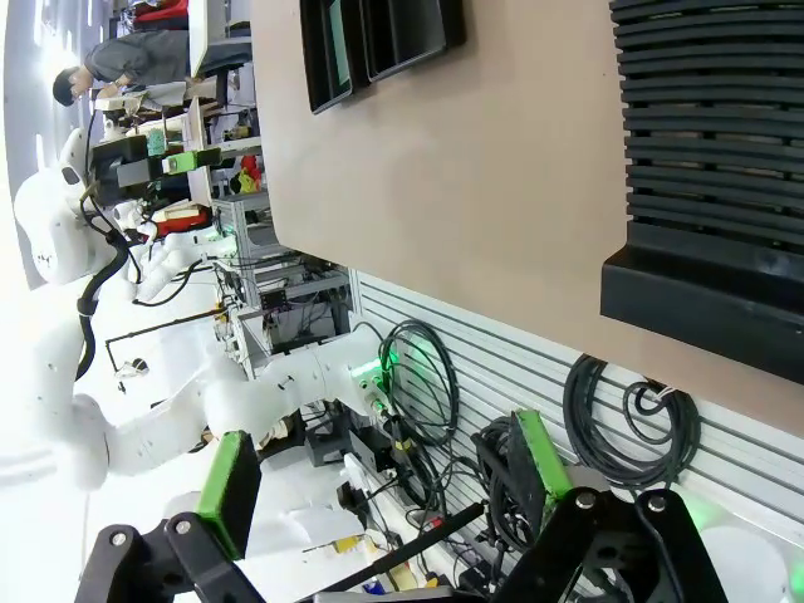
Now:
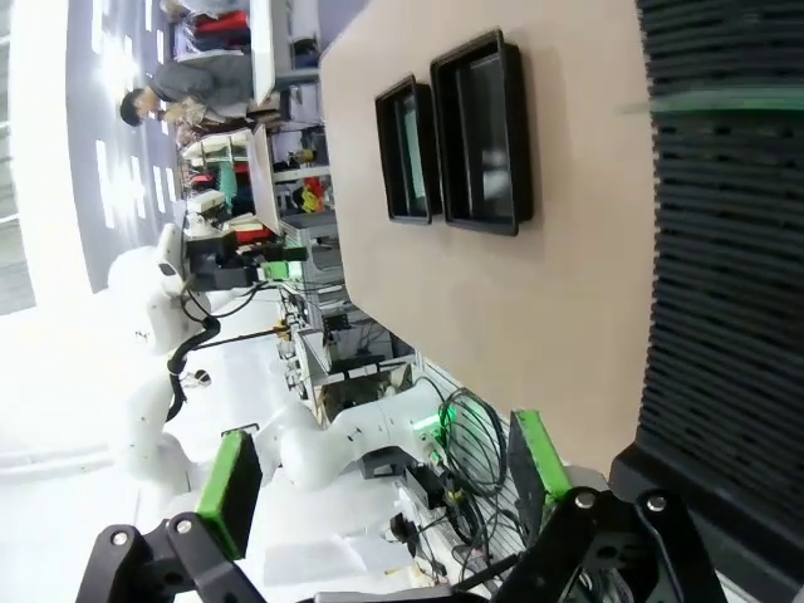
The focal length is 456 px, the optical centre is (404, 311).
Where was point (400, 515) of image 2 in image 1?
[346, 484]
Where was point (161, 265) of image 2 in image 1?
[64, 170]
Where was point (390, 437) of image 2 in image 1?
[326, 386]
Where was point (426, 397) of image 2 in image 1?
[365, 342]
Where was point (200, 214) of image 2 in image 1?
[110, 113]
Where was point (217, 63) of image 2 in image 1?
[153, 39]
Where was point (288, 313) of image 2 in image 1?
[225, 295]
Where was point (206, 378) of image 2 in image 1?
[143, 366]
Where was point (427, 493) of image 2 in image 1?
[374, 453]
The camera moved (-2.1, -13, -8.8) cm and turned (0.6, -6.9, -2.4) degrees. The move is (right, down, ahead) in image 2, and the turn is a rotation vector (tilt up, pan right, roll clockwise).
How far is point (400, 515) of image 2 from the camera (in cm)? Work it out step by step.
Match in image 1: (346, 484)
Lens distortion: too large to triangulate
Estimated depth ≈ 132.4 cm
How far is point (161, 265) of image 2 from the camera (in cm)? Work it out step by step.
Match in image 1: (64, 170)
Lens distortion: too large to triangulate
Estimated depth ≈ 58.1 cm
